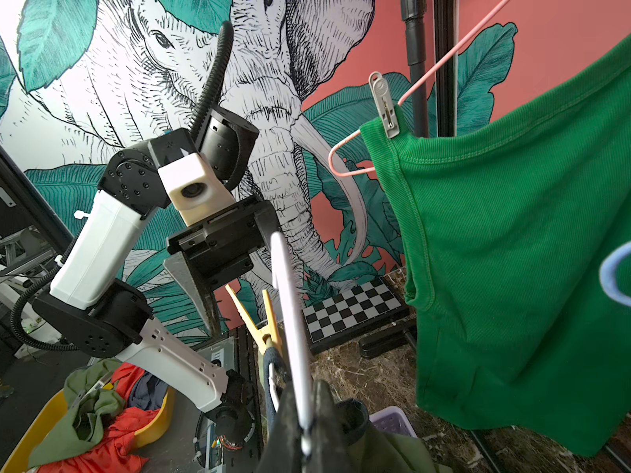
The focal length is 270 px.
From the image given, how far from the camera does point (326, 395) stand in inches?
3.20

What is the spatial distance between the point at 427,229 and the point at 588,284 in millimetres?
197

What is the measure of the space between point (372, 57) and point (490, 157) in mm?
502

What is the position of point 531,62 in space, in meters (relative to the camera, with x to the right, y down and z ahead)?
(0.416, -0.313, 0.542)

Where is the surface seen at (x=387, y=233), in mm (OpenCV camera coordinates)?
(229, -9, 866)

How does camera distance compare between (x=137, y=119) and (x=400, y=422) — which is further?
(x=137, y=119)

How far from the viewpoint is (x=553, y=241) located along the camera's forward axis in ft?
0.987

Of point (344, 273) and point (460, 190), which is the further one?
point (344, 273)

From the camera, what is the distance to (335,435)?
6.8cm

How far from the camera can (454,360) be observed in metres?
0.427

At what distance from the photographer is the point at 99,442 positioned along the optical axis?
51.3cm

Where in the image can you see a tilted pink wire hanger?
[455, 49]

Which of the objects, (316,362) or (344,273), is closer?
(316,362)

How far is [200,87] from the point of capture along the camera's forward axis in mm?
562

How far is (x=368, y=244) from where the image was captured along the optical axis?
2.838 ft

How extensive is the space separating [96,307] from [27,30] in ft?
1.630

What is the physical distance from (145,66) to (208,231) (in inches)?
19.28

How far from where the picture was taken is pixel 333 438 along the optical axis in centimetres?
6.7
